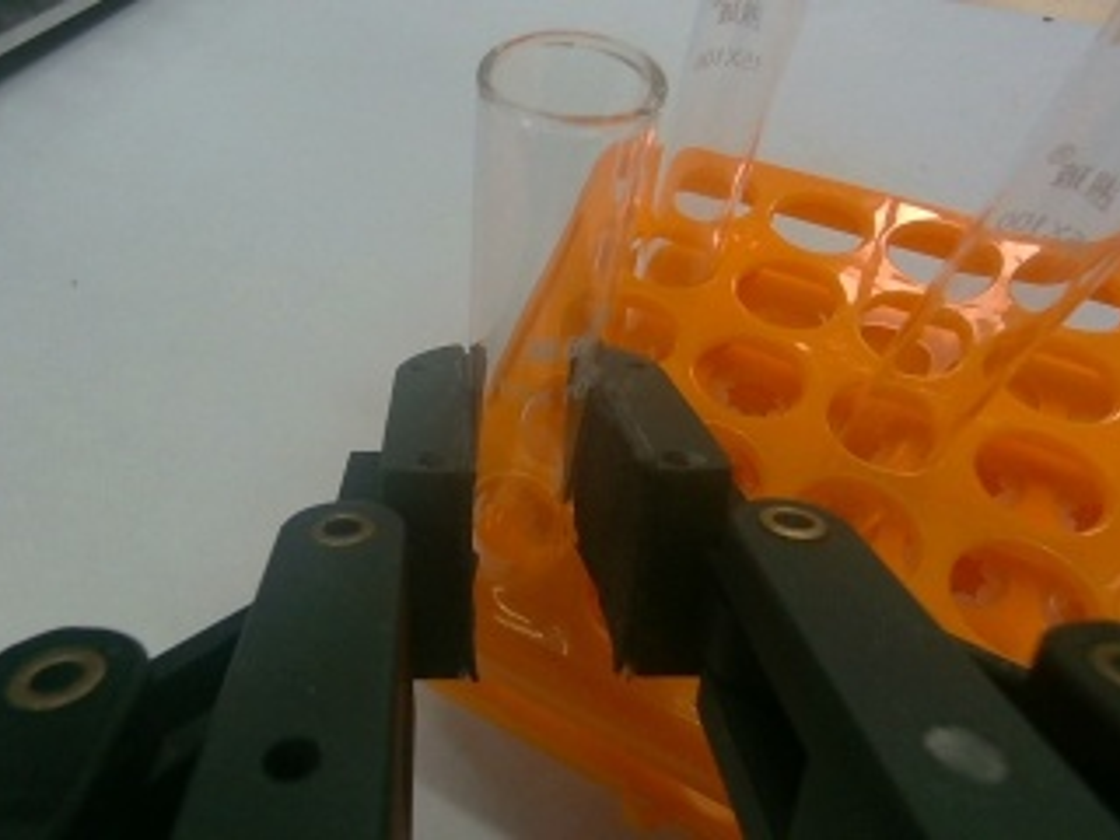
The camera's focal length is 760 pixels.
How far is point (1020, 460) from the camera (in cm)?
11.6
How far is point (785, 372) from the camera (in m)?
0.129
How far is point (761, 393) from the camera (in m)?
0.129
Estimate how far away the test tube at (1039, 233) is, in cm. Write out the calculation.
Real size ≈ 1.4 cm
Endpoints: (996, 203), (1105, 280)
Size in pixels = √((1105 - 996)² + (280 - 203)²) = 133 px
Depth = focal length · real size / size in pixels = 760 · 1.4 / 133 = 8.0 cm
